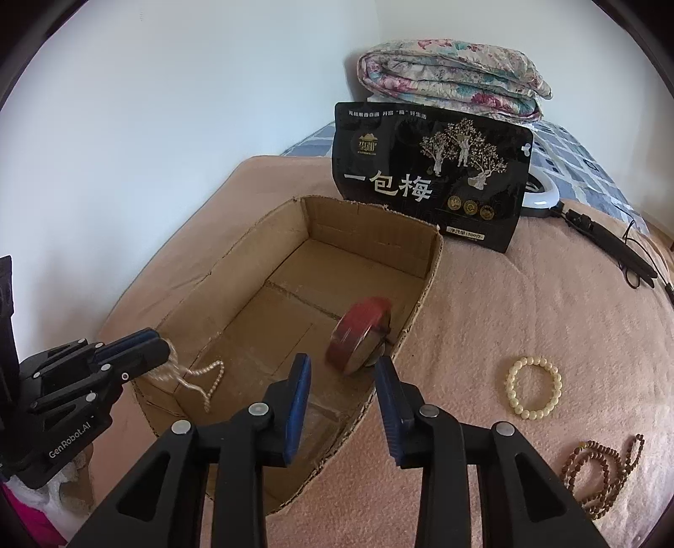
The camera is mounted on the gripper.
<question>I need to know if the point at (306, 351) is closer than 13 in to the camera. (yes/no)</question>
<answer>Yes</answer>
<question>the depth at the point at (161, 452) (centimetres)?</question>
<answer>5.1 cm</answer>
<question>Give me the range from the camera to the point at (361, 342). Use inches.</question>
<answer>6.5 in</answer>
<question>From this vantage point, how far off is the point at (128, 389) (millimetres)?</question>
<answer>218 mm</answer>
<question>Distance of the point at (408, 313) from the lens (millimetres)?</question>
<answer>229 mm</answer>
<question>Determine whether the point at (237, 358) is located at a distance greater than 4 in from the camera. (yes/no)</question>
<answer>Yes</answer>
